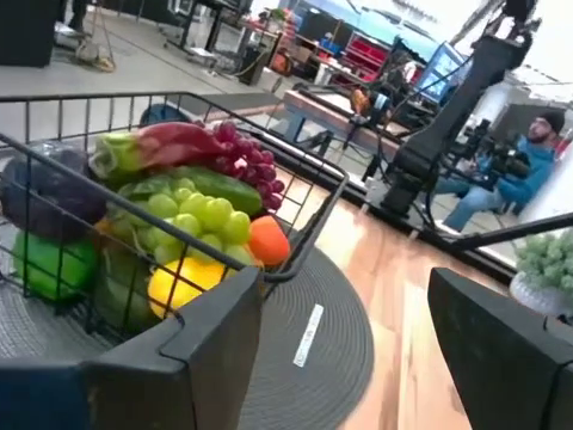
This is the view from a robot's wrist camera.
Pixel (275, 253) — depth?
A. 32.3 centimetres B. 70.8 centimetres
A.
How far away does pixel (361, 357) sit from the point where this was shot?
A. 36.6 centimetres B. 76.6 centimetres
A.
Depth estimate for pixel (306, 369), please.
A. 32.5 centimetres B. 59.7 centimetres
A.
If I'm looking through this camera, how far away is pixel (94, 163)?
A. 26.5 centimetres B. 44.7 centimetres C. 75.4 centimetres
A.
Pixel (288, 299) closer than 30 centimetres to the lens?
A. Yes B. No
B.
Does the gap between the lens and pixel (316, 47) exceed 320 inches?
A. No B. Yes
A.
